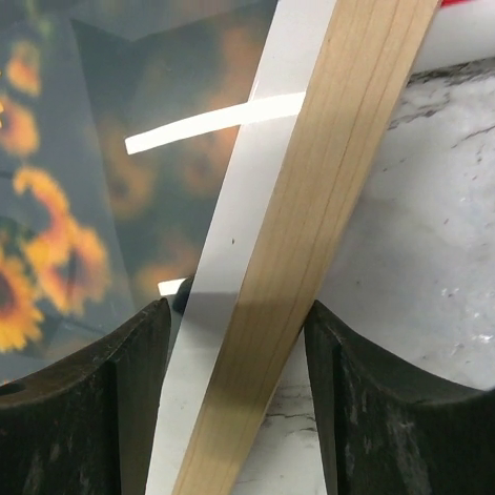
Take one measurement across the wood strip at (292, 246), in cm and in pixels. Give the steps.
Physical size ≈ 2.3 cm
Edges: (260, 233), (329, 262)
Size in the image = √((329 − 260)² + (262 − 233)²) = 75 px
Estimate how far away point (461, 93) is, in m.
0.13
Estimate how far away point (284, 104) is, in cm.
13.3
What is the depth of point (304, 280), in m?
0.13
